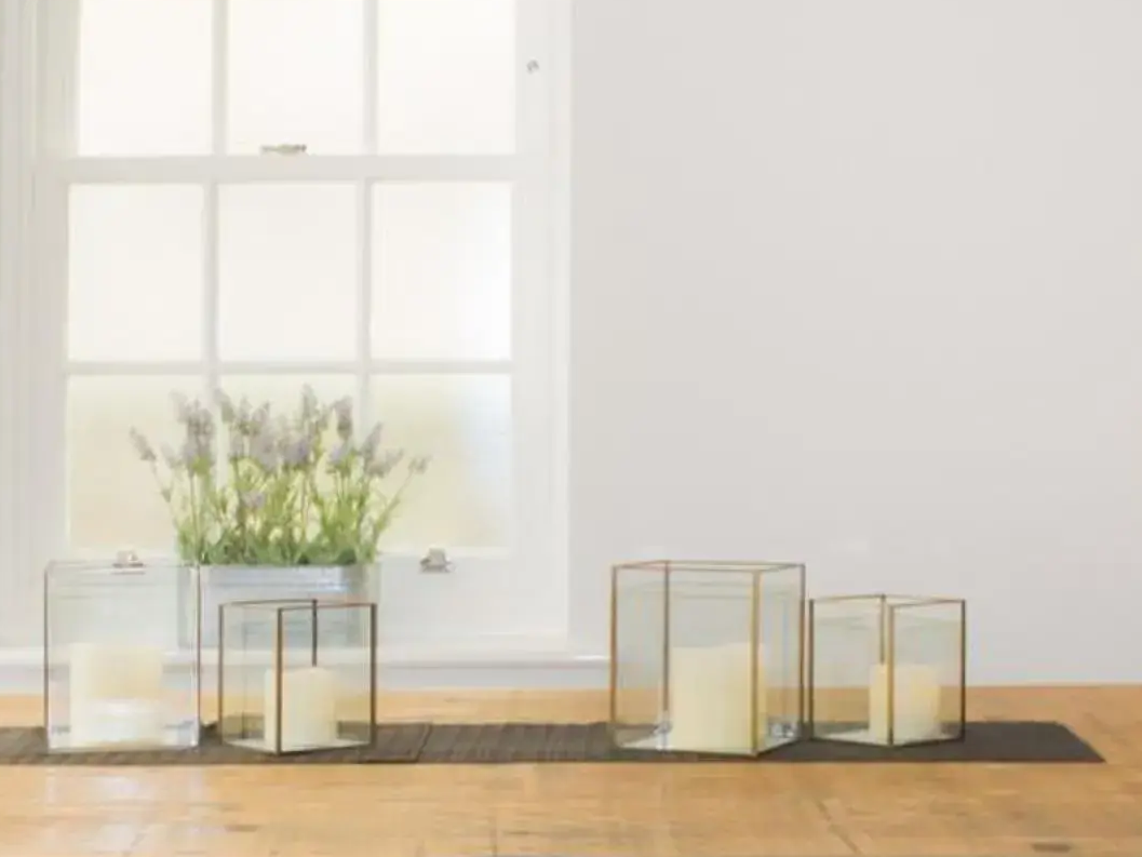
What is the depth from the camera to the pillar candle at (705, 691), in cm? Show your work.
Edges: (714, 644), (714, 754)
Real span parallel to the image plane ≈ 12.7 cm
Span in pixels = 754 - 644 = 110 px
Focal length ≈ 2570 px
Depth = focal length * real span / span in pixels = 2570 * 12.7 / 110 = 296.7 cm
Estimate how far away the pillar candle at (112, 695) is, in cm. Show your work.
Edges: (114, 643), (114, 746)
Real span parallel to the image plane ≈ 12.3 cm
Span in pixels = 746 - 643 = 103 px
Depth = focal length * real span / span in pixels = 2570 * 12.3 / 103 = 306.9 cm
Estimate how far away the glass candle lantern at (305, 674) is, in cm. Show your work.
Edges: (215, 678), (376, 678)
Real span parallel to the image plane ≈ 19.1 cm
Span in pixels = 376 - 215 = 161 px
Depth = focal length * real span / span in pixels = 2570 * 19.1 / 161 = 304.9 cm
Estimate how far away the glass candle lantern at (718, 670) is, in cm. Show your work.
Edges: (608, 658), (804, 658)
Real span parallel to the image plane ≈ 23.1 cm
Span in pixels = 804 - 608 = 196 px
Depth = focal length * real span / span in pixels = 2570 * 23.1 / 196 = 302.9 cm
